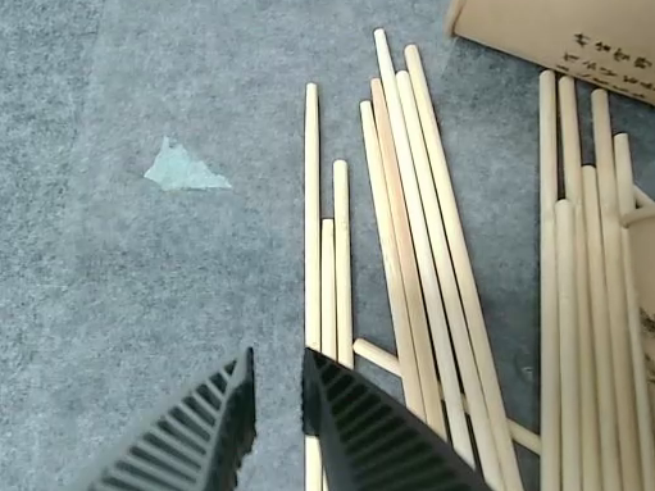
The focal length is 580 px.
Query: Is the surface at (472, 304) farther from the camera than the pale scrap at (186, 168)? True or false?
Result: false
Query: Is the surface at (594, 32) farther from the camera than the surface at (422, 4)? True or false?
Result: false
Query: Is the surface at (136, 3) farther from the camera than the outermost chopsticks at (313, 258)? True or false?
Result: true
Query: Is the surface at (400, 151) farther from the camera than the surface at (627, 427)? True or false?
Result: true
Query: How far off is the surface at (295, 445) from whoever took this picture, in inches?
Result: The camera is 7.9 inches from the surface at (295, 445).
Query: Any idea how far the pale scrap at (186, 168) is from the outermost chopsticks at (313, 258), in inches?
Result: Best guess: 2.7 inches.
